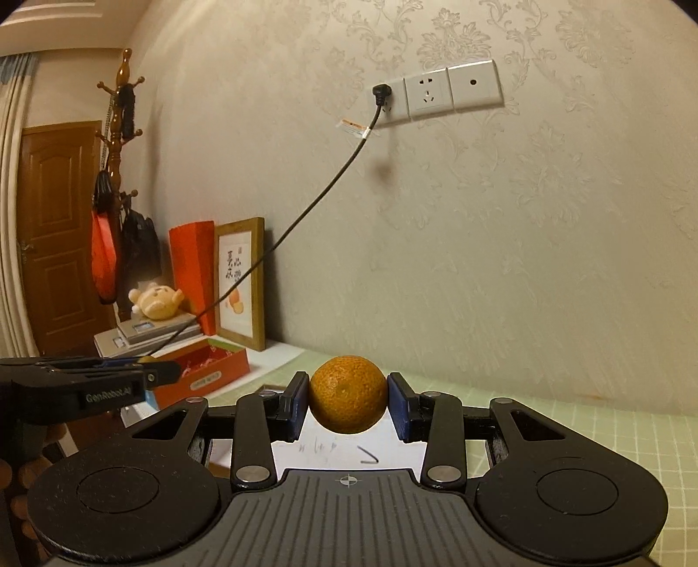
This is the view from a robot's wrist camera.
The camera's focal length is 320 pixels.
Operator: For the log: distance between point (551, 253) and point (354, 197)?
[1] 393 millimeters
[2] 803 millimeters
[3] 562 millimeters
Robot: [1]
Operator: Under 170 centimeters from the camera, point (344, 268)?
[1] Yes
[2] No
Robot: [1]
